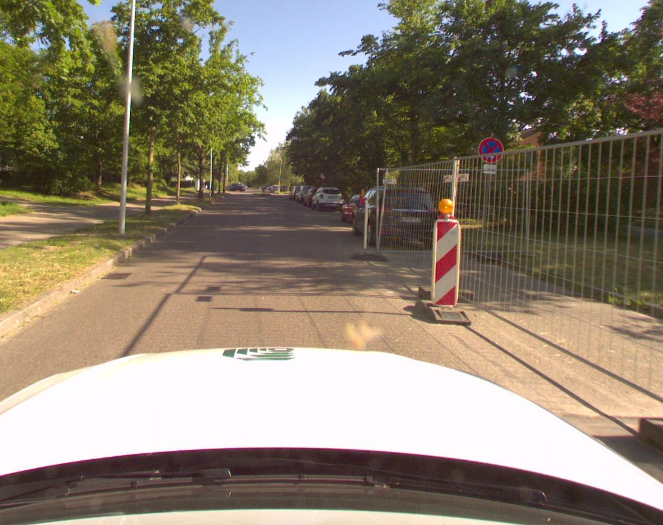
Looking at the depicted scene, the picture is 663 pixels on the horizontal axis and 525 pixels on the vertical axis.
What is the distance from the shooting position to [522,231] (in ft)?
52.3

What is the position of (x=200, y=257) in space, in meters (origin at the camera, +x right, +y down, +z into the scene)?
(-2.91, -0.09, 9.36)

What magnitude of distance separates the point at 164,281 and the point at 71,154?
23631 mm

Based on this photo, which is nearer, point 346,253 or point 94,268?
point 94,268

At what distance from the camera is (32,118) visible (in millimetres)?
23652

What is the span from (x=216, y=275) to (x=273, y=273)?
1.00 m

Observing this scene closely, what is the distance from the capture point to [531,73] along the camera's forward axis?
856 inches

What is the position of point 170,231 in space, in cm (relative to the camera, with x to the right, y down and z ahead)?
(-552, -95, 1419)

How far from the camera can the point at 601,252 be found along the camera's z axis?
4034 millimetres

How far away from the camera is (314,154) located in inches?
1896

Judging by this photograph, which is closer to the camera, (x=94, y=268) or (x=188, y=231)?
(x=94, y=268)

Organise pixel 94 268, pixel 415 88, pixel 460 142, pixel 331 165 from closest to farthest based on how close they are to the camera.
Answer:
pixel 94 268, pixel 415 88, pixel 460 142, pixel 331 165

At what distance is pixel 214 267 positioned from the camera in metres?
8.18

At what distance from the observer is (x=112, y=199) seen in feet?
95.1

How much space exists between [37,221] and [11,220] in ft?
2.59

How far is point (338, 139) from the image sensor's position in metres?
29.5

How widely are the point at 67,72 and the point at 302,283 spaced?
4.80 meters

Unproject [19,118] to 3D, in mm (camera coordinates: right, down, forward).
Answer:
(-20517, -9060, 24473)

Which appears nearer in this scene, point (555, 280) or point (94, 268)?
point (94, 268)

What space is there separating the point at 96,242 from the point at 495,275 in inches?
334

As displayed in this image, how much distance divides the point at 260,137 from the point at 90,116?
13344mm

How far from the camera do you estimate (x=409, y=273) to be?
8545mm

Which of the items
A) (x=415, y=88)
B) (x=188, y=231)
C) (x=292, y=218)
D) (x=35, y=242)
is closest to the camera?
(x=35, y=242)
